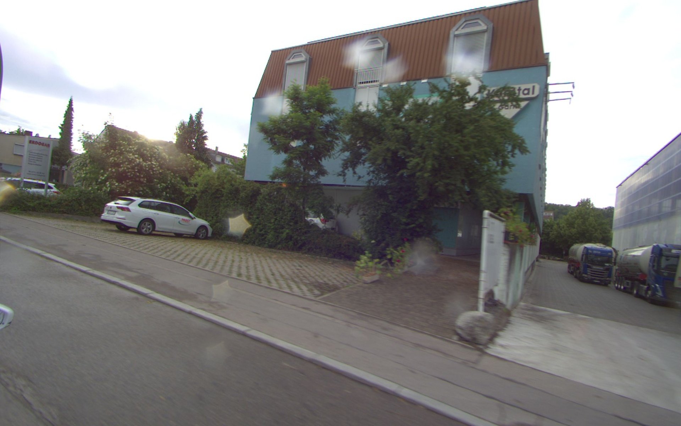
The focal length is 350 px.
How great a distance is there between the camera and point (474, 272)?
10.5 m

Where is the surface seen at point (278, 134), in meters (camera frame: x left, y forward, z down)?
(2.59, 14.23, -3.46)

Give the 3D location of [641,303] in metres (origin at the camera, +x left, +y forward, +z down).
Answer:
(-17.94, 20.99, 4.67)

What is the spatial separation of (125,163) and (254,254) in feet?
37.0

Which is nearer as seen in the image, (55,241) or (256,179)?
(55,241)

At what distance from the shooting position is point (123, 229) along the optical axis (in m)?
14.6

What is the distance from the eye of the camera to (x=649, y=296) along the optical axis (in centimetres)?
2185

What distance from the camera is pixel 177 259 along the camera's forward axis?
8.86 m

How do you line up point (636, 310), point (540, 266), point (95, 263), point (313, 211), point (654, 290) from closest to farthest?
point (95, 263) → point (313, 211) → point (636, 310) → point (654, 290) → point (540, 266)

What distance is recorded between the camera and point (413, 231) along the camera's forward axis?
1230 centimetres

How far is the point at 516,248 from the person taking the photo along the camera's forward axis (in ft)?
31.5

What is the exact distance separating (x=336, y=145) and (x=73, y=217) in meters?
13.2

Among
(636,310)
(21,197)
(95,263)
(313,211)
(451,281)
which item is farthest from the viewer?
(636,310)

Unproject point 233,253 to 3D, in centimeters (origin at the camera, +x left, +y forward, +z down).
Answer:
(356, 1146, 98)

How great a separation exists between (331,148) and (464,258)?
24.5 feet

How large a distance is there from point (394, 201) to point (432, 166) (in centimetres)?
244

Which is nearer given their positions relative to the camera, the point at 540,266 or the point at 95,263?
the point at 95,263

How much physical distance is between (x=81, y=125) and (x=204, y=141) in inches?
919

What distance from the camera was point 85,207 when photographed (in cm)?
1732

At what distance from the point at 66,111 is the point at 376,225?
48859 millimetres

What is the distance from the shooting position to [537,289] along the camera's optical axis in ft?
67.8

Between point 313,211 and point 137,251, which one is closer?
point 137,251

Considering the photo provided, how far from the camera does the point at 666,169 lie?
33.4 metres
